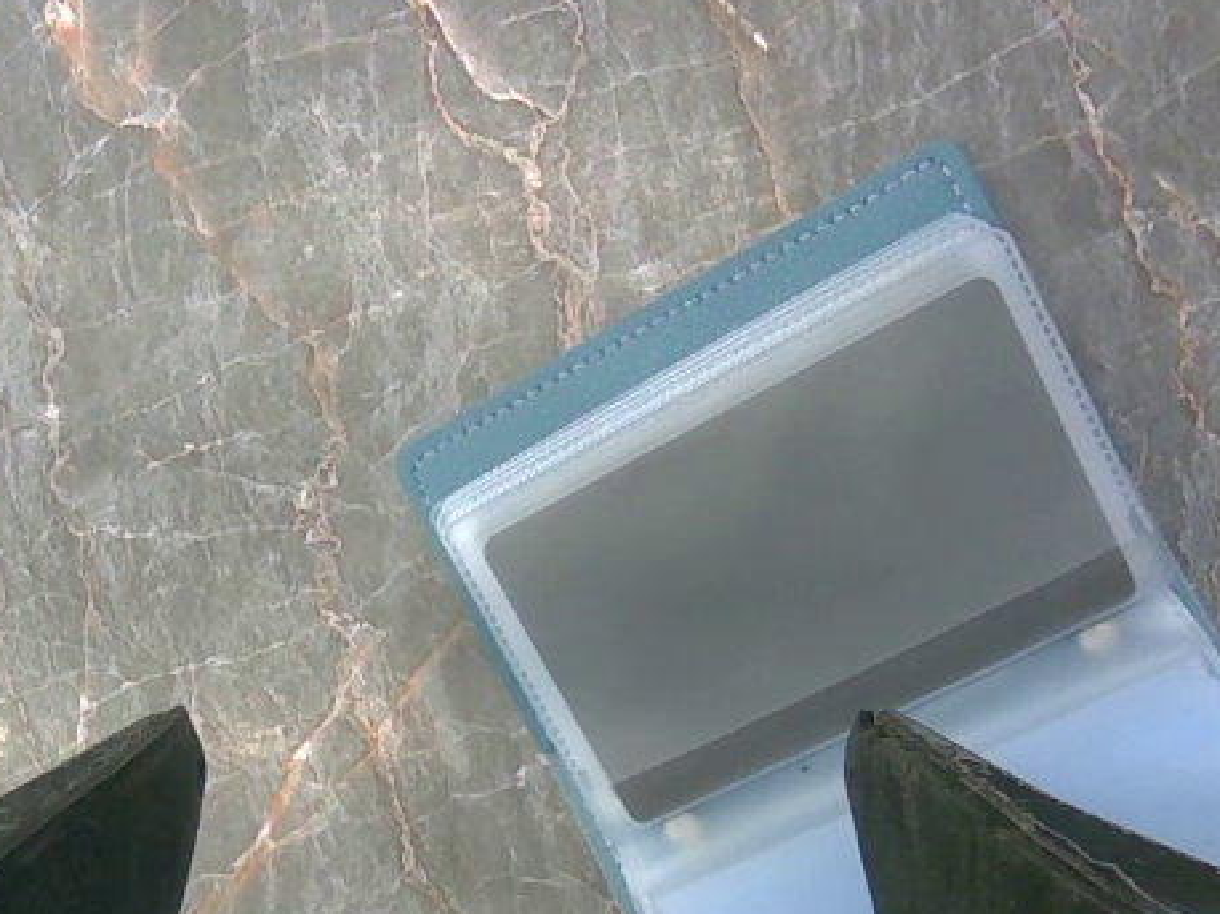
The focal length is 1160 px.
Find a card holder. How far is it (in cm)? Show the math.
Position in the image: (784, 520)
Edges: (599, 862), (1171, 559)
Size in pixels = √((1171 − 599)² + (862 − 559)²) = 647 px
Physical size ≈ 10.0 cm
Depth = focal length × physical size / size in pixels = 1160 × 10.0 / 647 = 17.9 cm
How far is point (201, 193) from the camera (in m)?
0.208
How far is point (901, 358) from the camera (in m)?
0.169
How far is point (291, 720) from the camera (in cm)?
21.1
